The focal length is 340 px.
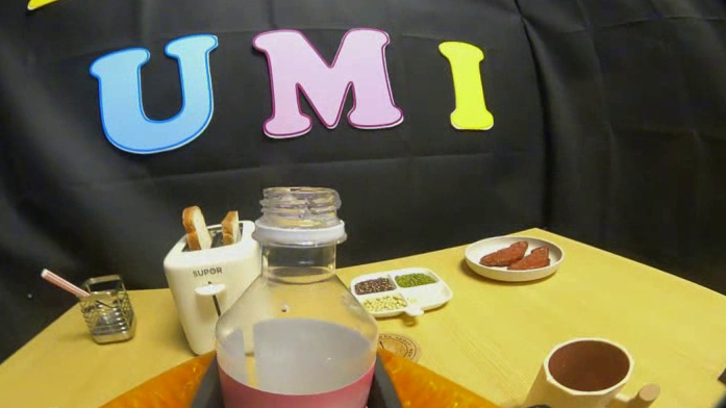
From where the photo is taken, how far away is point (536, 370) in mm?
323

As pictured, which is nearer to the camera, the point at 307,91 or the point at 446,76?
the point at 307,91

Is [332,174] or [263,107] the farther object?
[332,174]

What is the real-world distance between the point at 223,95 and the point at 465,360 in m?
0.716

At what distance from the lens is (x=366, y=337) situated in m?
0.111

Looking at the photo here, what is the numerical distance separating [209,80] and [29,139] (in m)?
0.469

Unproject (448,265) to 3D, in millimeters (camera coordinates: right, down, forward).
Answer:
(187, 149, 708)

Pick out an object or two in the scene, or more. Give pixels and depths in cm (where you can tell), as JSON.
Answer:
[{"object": "round coaster", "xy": [399, 345], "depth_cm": 40.3}, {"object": "wooden table", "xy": [669, 314]}, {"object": "beige cup", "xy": [586, 377]}, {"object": "clear uncapped bottle", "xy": [296, 364]}, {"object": "glass holder", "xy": [106, 309]}, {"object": "white toaster", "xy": [211, 282], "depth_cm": 36.0}]

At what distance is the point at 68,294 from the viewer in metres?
0.556

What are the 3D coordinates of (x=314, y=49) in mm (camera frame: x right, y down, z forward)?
(-101, -423, 731)

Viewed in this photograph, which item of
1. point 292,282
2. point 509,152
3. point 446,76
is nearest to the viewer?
point 292,282

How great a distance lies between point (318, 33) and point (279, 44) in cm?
10.6

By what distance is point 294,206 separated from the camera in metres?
0.109

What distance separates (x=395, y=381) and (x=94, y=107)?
80.6cm

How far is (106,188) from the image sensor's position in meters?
0.581

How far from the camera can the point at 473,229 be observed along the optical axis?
3.239 ft

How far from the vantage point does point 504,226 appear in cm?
105.0

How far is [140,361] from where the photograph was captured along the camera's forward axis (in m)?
0.350
